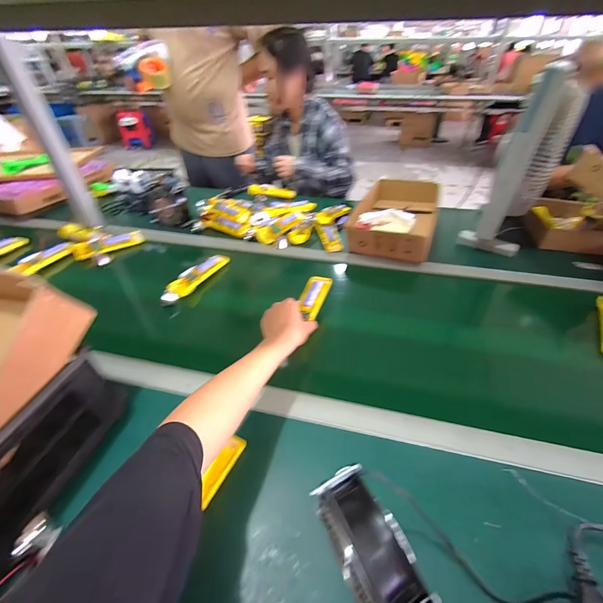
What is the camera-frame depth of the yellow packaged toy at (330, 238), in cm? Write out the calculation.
Edges: (324, 224), (335, 252)
Physical size across the line of sight ≈ 9.0 cm
Apparent size = √((335 − 324)² + (252 − 224)²) = 30 px
Focal length ≈ 300 px
Depth = focal length × physical size ÷ apparent size = 300 × 9.0 ÷ 30 = 90.0 cm
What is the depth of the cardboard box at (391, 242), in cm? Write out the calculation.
Edges: (345, 224), (436, 224)
Physical size across the line of sight ≈ 28.0 cm
Apparent size = 436 − 345 = 91 px
Depth = focal length × physical size ÷ apparent size = 300 × 28.0 ÷ 91 = 92.3 cm
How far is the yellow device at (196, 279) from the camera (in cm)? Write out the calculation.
Edges: (162, 303), (222, 255)
Physical size across the line of sight ≈ 19.2 cm
Apparent size = √((222 − 162)² + (303 − 255)²) = 77 px
Depth = focal length × physical size ÷ apparent size = 300 × 19.2 ÷ 77 = 74.8 cm
